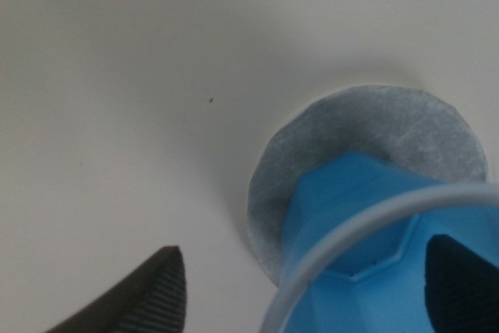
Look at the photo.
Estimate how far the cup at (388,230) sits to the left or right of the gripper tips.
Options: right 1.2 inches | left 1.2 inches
right 1.2 inches

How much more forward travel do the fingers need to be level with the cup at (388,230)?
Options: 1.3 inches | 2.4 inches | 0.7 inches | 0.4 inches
1.3 inches

